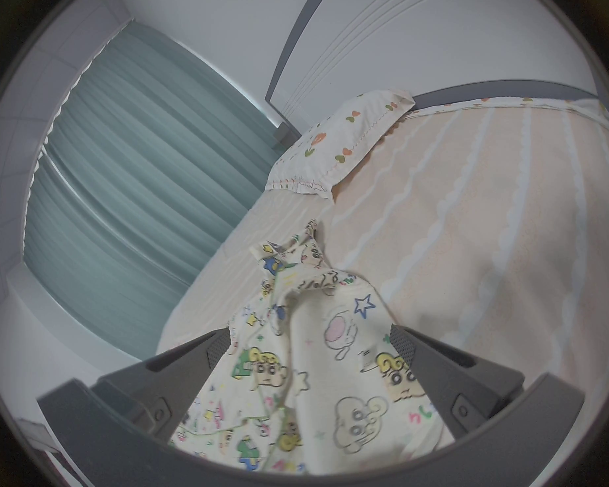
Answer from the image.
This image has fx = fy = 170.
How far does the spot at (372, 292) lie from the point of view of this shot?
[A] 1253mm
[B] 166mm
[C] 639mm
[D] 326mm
B

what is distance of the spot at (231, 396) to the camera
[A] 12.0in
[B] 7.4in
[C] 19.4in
B

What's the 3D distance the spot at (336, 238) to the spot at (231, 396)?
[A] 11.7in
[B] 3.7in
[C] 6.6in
A

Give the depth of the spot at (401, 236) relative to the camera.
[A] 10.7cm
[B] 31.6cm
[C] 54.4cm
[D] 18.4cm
D

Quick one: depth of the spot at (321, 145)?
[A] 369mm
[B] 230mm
A

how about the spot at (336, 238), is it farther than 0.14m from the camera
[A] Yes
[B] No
A

